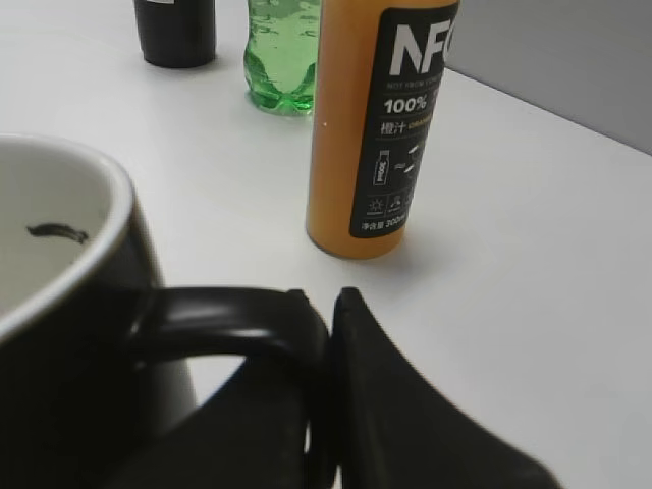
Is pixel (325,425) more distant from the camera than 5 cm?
Yep

